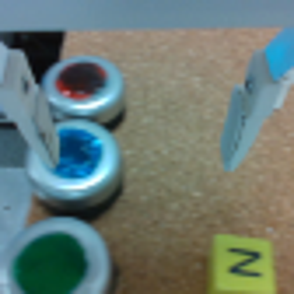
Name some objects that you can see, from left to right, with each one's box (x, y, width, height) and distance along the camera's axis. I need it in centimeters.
silver tin with red: [42, 56, 80, 66]; 29.9 cm
yellow letter block: [210, 234, 66, 60]; 22.5 cm

